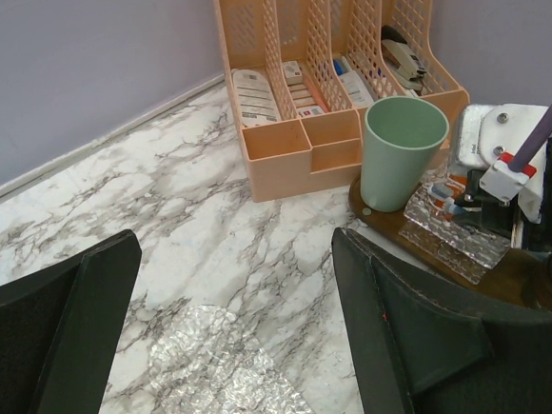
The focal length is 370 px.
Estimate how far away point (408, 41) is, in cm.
64.3
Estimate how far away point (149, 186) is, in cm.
57.3
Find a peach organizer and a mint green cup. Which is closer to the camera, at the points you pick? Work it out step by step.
Peach organizer: at (307, 9), depth ≈ 64.8 cm
Mint green cup: at (406, 128), depth ≈ 44.4 cm
Comparison: 44.4 < 64.8
Answer: mint green cup
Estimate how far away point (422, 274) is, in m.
0.10
